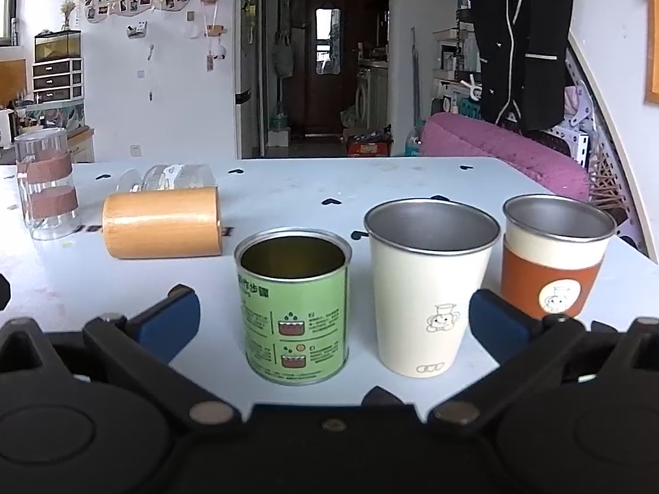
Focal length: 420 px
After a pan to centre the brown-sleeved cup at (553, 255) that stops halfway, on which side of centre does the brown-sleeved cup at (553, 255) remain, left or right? right
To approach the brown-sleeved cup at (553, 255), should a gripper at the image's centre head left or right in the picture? right
